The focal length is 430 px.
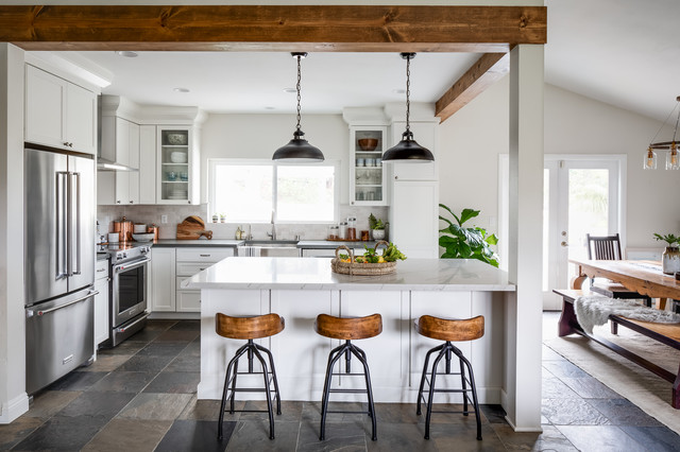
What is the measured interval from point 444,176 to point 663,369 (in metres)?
3.16

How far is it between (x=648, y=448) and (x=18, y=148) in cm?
428

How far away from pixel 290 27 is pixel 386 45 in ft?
2.01

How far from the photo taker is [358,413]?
282 centimetres

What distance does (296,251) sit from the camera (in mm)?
5277

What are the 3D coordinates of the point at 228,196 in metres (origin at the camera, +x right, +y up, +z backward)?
(-1.53, 0.40, -5.88)

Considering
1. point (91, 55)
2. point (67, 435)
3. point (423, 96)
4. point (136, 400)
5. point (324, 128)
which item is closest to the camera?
point (67, 435)

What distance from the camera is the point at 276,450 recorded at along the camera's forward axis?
2404mm

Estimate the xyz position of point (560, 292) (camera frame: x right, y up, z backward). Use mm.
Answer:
(2393, -721, -4637)

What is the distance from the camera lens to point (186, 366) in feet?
12.0

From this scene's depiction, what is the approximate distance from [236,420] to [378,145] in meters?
3.70

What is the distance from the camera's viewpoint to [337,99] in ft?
16.2

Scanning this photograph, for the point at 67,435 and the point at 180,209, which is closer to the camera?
the point at 67,435

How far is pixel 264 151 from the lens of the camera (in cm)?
574

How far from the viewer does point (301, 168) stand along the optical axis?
582cm

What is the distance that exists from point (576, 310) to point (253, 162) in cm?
418

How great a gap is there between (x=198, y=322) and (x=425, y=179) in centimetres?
318

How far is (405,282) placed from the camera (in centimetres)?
273

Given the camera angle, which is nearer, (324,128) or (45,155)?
(45,155)

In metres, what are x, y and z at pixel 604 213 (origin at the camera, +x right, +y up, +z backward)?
(3.51, 0.16, -5.67)

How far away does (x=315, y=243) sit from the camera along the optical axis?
5188 millimetres

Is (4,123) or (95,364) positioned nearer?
(4,123)

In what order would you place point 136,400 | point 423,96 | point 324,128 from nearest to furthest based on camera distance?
1. point 136,400
2. point 423,96
3. point 324,128
